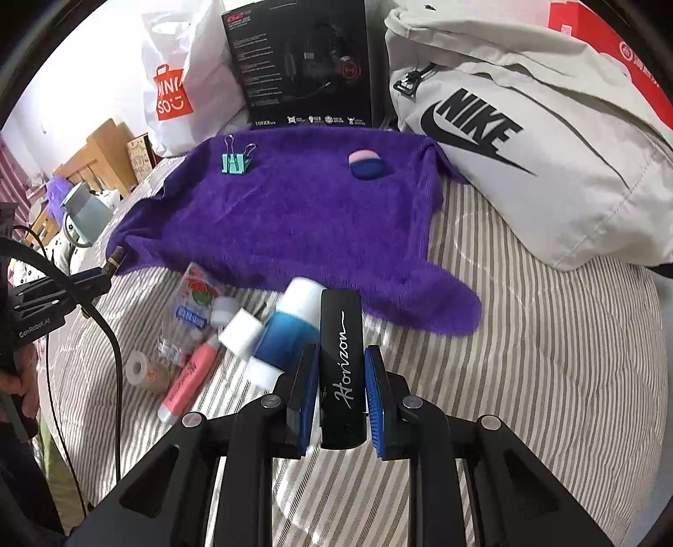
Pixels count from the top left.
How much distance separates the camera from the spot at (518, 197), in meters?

Roughly 0.178 meters from the viewpoint.

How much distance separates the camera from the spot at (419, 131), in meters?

Roughly 0.254 meters from the viewpoint.

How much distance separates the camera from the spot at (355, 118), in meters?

Roughly 0.316 meters from the viewpoint.

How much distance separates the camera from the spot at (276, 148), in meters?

Roughly 0.305 meters from the viewpoint.

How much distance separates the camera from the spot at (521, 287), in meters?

Roughly 0.184 meters from the viewpoint.

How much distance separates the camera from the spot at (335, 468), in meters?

Roughly 0.135 meters from the viewpoint.

